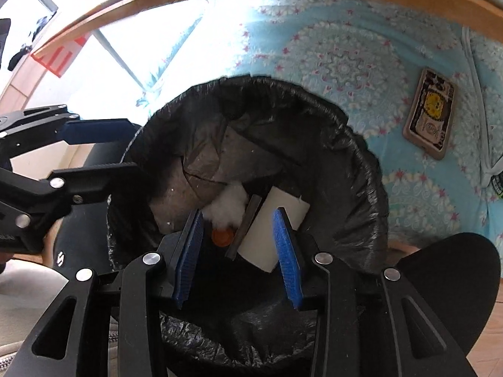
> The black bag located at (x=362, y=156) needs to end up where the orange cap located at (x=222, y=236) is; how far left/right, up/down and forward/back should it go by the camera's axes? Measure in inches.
Left: 3.9 in, down: 4.1 in and forward: 6.7 in
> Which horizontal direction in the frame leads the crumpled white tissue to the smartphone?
Right
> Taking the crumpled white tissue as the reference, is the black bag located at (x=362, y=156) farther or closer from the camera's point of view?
Closer
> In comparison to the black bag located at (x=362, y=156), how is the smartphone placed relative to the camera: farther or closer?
Farther
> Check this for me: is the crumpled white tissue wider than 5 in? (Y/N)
N
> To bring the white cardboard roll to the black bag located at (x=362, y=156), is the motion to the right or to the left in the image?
Right
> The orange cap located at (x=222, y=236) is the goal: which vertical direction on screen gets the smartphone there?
Down
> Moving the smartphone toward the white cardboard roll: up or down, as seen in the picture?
Down
